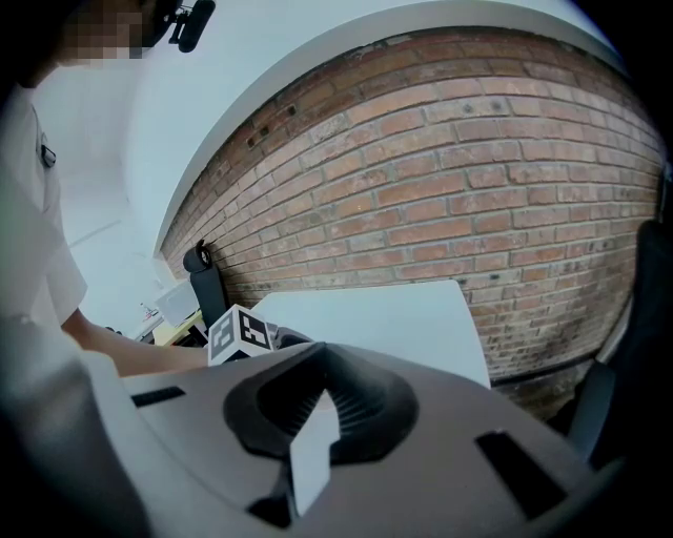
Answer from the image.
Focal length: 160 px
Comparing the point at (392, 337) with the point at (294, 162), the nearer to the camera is the point at (392, 337).
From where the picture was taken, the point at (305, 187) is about 45cm away.
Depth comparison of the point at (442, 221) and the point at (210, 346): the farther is the point at (442, 221).
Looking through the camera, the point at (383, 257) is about 47cm away.
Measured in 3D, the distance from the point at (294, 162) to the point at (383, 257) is 40cm.
